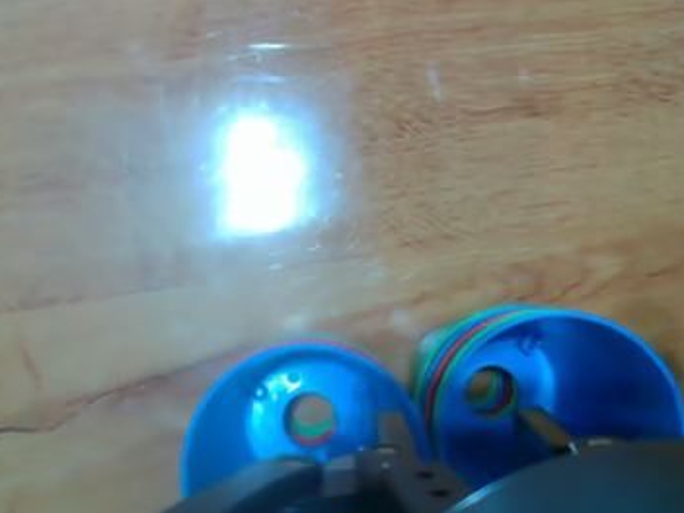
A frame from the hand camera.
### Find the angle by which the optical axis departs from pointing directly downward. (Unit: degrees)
3 deg.

